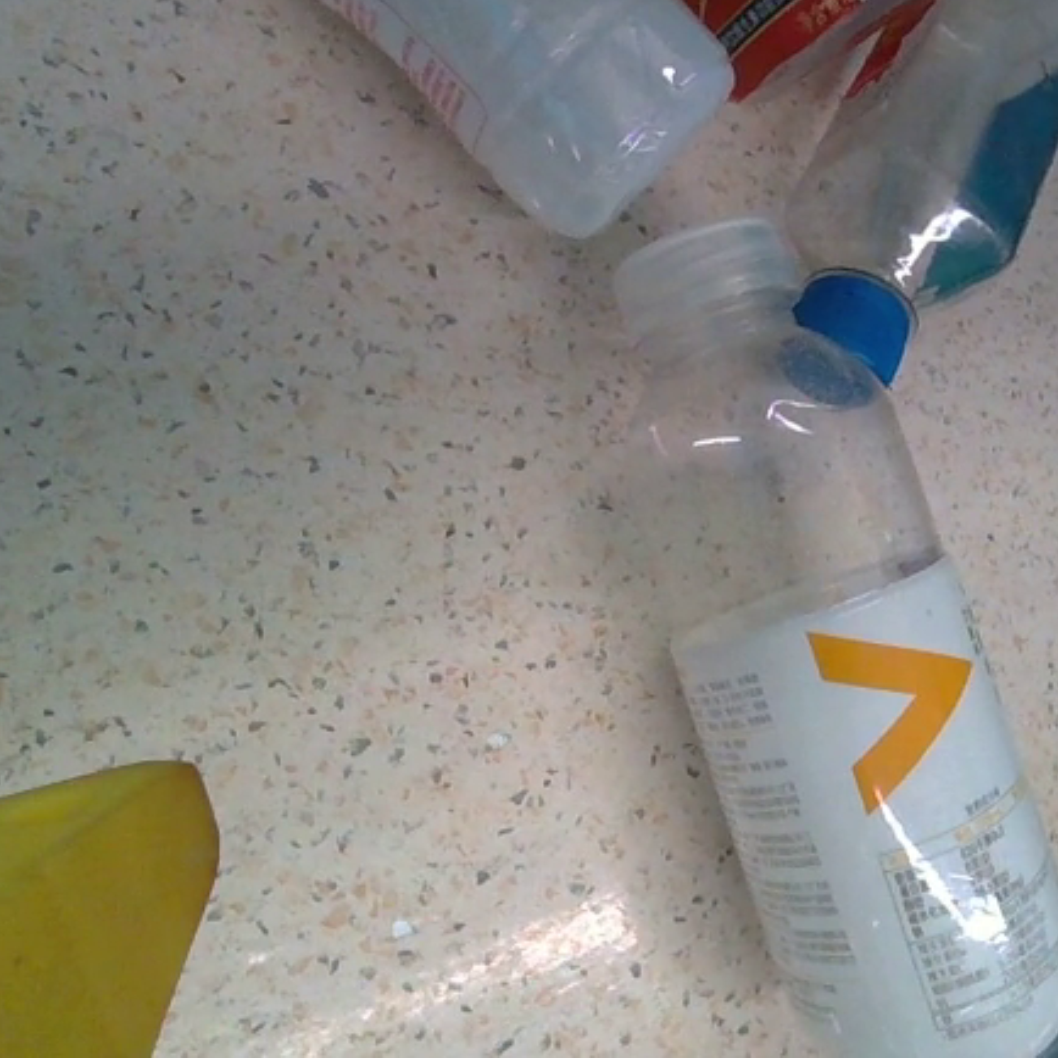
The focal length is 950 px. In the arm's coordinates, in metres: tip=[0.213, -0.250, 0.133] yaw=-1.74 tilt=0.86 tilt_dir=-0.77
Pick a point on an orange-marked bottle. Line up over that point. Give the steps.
Orange-marked bottle: at (891, 813)
Where the gripper would land: (355, 738)
Error right in the picture ~ 0.086 m
Error up in the picture ~ -0.013 m
Picture right, in the arm's axes = (cos(yaw), sin(yaw)) = (cos(-1.74), sin(-1.74)) = (-0.168, -0.986)
Picture up, in the arm's axes = (-sin(yaw), cos(yaw)) = (0.986, -0.168)
Move = error right * picture right + error up * picture up = 0.086 * (-0.168, -0.986) + (-0.013) * (0.986, -0.168) = (-0.027, -0.083) m
New position = tip + move = (0.213, -0.250) + (-0.027, -0.083) = (0.186, -0.333) m
Length of the move = sqrt((-0.027)**2 + (-0.083)**2) = 0.087 m
Already lined up (within 0.02 m)? 0.087 >= 0.02, so no
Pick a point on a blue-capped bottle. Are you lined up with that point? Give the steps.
Blue-capped bottle: at (961, 108)
Where the gripper would land: (355, 738)
Error right in the picture ~ 0.128 m
Error up in the picture ~ 0.158 m
Picture right, in the arm's axes = (cos(yaw), sin(yaw)) = (cos(-1.74), sin(-1.74)) = (-0.168, -0.986)
Picture up, in the arm's axes = (-sin(yaw), cos(yaw)) = (0.986, -0.168)
Move = error right * picture right + error up * picture up = 0.128 * (-0.168, -0.986) + 0.158 * (0.986, -0.168) = (0.134, -0.153) m
New position = tip + move = (0.213, -0.250) + (0.134, -0.153) = (0.347, -0.403) m
Length of the move = sqrt(0.134**2 + (-0.153)**2) = 0.203 m
Lined up (within 0.02 m)? 0.203 >= 0.02, so no
